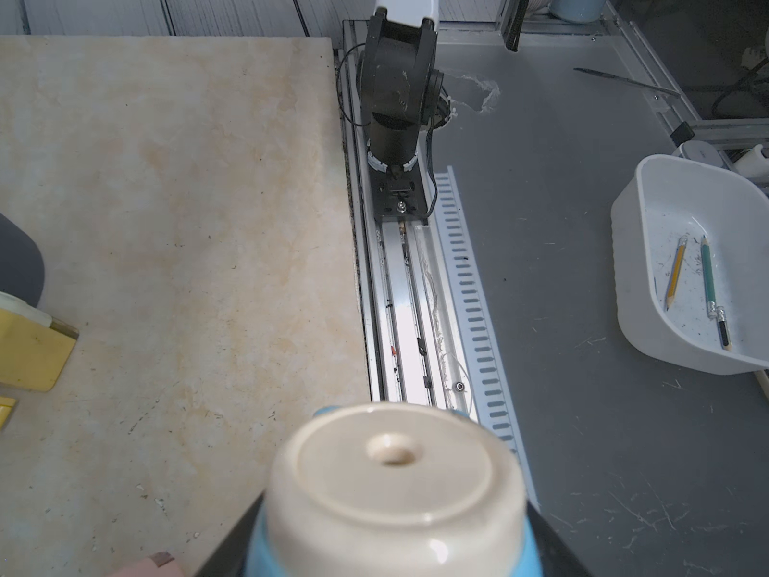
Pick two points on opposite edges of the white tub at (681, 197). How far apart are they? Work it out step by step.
True size ≈ 24.5 cm
Edge pixels: (707, 165), (718, 373)
Apparent size = sqrt((718 - 707)^2 + (373 - 165)^2) = 208 px
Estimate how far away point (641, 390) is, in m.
0.348
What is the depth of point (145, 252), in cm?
36.7
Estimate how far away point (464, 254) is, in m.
0.399
